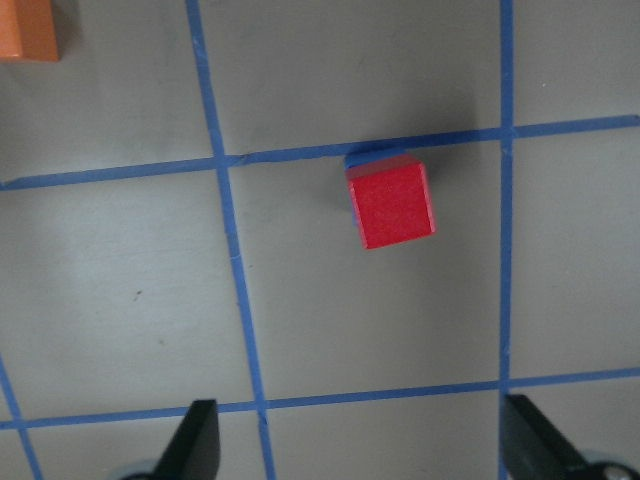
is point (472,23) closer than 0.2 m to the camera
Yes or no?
no
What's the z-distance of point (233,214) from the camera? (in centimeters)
40.1 cm from the camera.
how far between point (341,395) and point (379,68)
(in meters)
I'd say 0.301 m.
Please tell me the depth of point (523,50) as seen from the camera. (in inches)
It's roughly 14.2 in from the lens.
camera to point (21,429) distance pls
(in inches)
18.4 in from the camera.
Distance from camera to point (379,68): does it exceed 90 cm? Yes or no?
no
